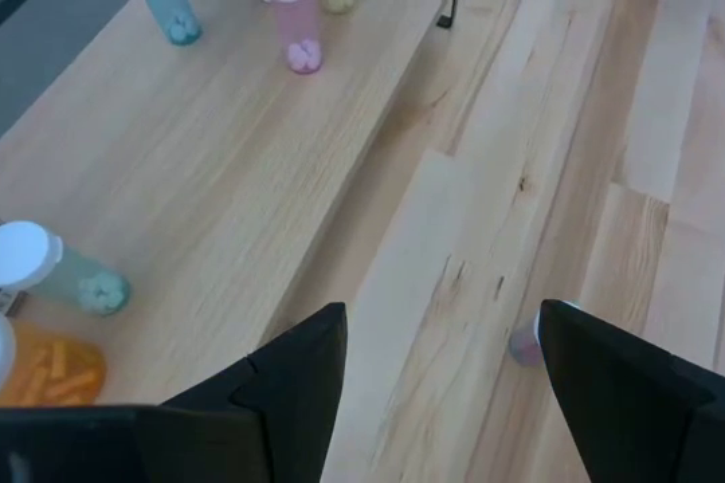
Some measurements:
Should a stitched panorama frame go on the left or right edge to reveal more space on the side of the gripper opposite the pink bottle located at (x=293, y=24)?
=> Right
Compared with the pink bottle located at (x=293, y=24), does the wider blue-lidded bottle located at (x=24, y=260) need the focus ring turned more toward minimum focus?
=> Yes
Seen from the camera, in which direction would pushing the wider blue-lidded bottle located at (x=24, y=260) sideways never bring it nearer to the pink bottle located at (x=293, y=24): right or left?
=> Left
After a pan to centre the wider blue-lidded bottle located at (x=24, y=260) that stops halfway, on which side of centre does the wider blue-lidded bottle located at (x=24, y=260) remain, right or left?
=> Left
